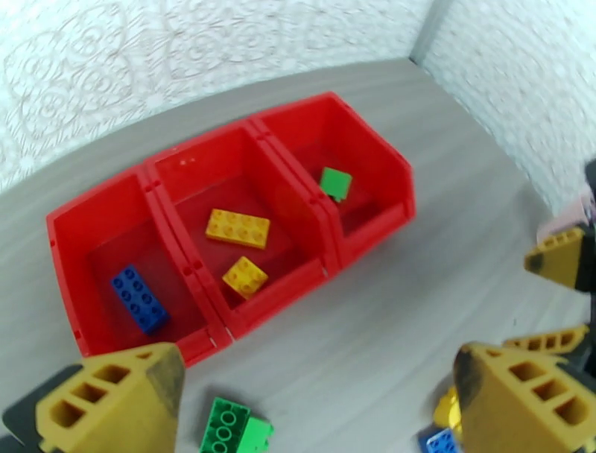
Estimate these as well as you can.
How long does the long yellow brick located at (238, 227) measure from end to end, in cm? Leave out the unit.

6.4

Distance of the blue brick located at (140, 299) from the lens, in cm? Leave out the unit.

25.3

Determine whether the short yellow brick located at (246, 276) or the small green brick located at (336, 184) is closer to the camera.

short yellow brick

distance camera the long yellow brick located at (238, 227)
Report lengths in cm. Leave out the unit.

32.0

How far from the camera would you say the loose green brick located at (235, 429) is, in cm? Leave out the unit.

21.5

